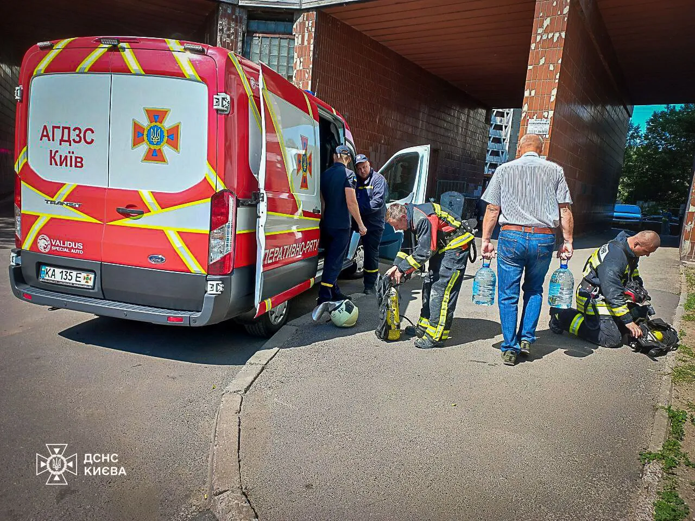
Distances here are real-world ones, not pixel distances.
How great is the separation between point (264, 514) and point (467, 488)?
1.03m

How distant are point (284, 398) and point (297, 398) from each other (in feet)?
0.30

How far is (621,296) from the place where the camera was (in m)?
4.72

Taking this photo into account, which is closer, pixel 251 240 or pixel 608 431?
pixel 608 431

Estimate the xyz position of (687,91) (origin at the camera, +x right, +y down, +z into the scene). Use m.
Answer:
(11.72, -5.81, 17.80)

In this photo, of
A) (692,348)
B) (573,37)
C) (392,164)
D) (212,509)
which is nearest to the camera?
(212,509)

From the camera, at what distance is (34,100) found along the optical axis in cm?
415

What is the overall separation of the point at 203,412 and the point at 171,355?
3.79ft

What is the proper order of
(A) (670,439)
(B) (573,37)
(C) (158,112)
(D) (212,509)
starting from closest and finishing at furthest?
(D) (212,509) → (A) (670,439) → (C) (158,112) → (B) (573,37)

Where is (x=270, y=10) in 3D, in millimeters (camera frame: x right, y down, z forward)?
(-1772, -5778, 11906)

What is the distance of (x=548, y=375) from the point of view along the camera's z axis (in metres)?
4.17

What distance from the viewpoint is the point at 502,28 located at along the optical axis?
11.8 meters

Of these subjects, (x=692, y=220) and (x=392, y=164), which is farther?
(x=692, y=220)

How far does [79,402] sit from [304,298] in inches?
140

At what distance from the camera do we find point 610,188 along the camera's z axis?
66.3ft

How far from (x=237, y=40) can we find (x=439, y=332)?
10004mm

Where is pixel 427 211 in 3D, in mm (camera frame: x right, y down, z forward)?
(738, -456, 4789)

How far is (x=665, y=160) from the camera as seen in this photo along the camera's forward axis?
3516cm

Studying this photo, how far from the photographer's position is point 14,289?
4320 millimetres

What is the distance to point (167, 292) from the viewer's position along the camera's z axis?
395 centimetres

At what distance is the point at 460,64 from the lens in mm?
15219

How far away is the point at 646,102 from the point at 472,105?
7560 millimetres

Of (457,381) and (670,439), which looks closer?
(670,439)
